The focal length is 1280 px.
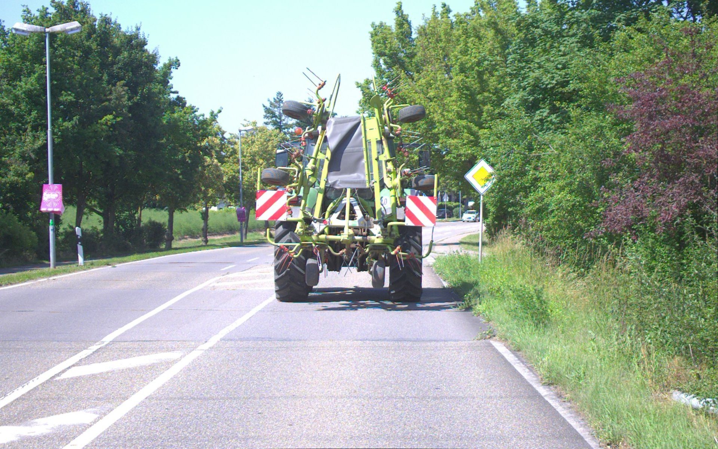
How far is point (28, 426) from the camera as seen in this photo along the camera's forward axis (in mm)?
8780

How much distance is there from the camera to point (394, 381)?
1089 cm

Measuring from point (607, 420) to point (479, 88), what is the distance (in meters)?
51.4

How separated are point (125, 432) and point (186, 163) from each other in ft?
182

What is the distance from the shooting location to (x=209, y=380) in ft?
36.1

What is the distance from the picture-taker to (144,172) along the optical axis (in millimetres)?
59737

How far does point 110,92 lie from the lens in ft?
174

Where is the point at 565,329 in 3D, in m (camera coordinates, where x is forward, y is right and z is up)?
(14.09, 2.30, -1.20)

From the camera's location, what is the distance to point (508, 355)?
12.9m

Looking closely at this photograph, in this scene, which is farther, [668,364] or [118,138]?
[118,138]

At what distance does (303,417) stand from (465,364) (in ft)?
11.0

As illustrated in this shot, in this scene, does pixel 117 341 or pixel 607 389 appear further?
pixel 117 341

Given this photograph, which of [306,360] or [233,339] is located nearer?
[306,360]

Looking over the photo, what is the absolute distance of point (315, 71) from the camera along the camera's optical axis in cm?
1809

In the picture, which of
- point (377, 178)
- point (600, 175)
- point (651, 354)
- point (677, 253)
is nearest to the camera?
point (651, 354)

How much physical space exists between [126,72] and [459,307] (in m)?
38.9

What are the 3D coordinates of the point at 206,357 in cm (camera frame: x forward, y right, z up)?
(1267, -148, -135)

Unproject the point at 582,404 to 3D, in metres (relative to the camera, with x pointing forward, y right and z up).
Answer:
(9.50, 1.67, -1.36)

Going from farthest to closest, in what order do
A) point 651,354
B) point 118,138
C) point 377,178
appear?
point 118,138
point 377,178
point 651,354

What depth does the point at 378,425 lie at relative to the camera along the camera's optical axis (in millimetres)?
8802

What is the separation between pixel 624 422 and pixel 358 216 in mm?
11988

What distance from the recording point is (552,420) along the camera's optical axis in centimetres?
890

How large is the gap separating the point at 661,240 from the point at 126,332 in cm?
868
